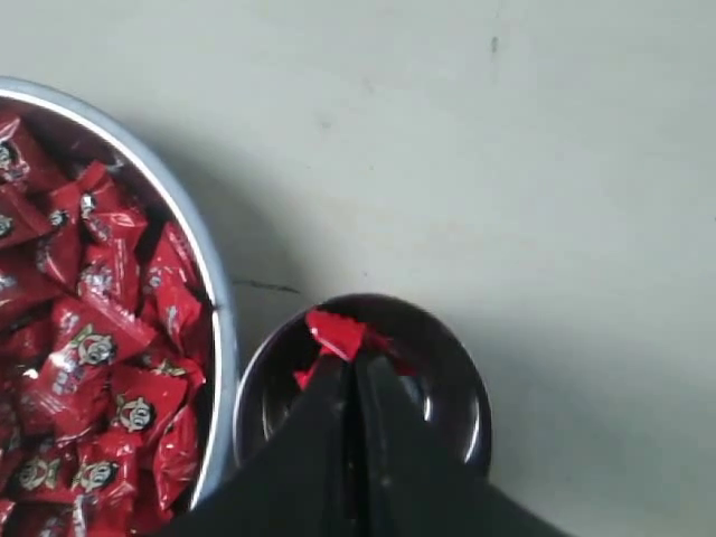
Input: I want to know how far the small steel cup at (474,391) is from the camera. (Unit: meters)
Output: Roughly 0.144 meters.
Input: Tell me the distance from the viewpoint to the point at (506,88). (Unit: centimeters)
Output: Depth: 24.2 centimeters.
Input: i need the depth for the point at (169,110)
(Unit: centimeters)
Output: It's 24.6 centimeters away.
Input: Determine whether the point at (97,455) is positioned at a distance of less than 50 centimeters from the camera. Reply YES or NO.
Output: YES.
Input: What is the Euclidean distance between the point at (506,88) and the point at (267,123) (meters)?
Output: Around 0.105 meters.
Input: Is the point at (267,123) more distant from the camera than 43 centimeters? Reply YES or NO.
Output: NO.
